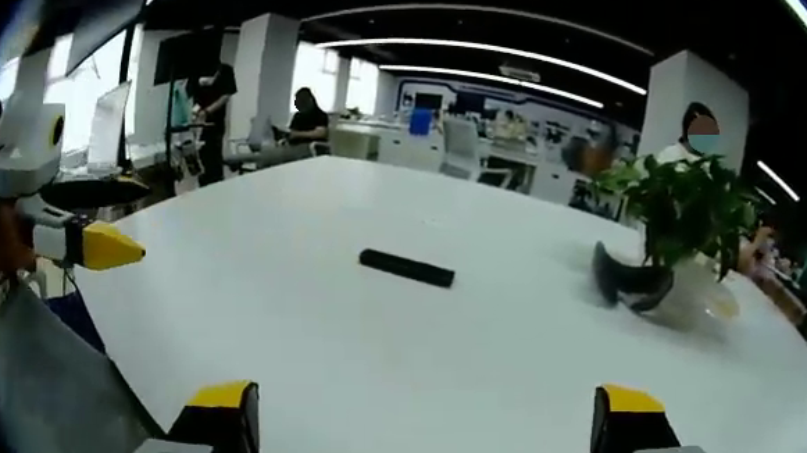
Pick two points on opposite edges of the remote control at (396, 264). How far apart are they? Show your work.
Physical size ≈ 15.1 cm
Edge pixels: (360, 255), (453, 280)
Size in pixels = √((453 - 360)² + (280 - 255)²) = 96 px
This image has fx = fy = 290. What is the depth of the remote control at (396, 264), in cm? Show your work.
Depth = focal length × physical size / size in pixels = 290 × 15.1 / 96 = 45.6 cm
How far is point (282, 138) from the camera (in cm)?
252.6
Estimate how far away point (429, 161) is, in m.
2.640
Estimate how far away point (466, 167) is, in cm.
213.3
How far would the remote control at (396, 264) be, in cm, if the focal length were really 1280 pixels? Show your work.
Depth = focal length × physical size / size in pixels = 1280 × 15.1 / 96 = 201.3 cm
